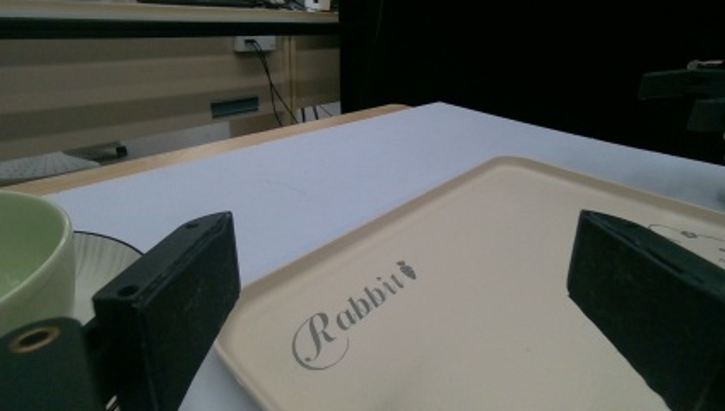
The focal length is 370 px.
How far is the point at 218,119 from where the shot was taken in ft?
4.828

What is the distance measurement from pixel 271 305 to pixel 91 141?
4.246 feet

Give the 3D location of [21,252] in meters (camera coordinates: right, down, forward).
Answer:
(-0.156, 0.021, 0.169)

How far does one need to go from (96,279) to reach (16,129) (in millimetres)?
1197

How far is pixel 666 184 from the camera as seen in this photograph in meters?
0.403

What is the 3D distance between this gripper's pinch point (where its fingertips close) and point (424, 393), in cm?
9.8

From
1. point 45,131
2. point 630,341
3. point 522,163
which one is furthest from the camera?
point 45,131

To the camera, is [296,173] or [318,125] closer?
[296,173]

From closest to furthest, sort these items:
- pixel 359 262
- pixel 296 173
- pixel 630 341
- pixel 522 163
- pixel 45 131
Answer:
pixel 630 341
pixel 359 262
pixel 296 173
pixel 522 163
pixel 45 131

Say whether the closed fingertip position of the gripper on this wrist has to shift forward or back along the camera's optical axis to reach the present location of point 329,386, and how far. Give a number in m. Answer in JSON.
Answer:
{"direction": "forward", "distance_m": 0.056}

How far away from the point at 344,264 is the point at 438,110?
474mm

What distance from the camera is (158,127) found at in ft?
4.310

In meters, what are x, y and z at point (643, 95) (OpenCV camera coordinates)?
(0.281, -0.111, 0.368)

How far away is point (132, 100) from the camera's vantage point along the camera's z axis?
1.222 metres

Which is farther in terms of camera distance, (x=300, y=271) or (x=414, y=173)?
(x=414, y=173)

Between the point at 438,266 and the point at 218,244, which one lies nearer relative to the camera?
the point at 218,244

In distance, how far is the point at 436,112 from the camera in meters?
0.633

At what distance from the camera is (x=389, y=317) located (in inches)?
8.26

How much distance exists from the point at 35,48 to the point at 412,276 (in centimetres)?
128.5

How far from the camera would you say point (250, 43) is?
142.1 centimetres

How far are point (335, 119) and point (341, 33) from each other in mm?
933

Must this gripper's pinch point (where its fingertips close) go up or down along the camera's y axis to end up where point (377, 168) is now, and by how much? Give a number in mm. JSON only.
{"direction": "up", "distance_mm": 48}

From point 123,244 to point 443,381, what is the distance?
18.5 cm

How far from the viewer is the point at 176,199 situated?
1.048 feet

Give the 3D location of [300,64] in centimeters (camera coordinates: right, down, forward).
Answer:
(-27.6, -62.1, 162.6)

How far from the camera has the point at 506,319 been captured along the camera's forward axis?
21.4 cm

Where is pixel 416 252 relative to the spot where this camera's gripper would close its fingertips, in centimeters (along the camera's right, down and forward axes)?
(2.9, 2.6, 15.3)
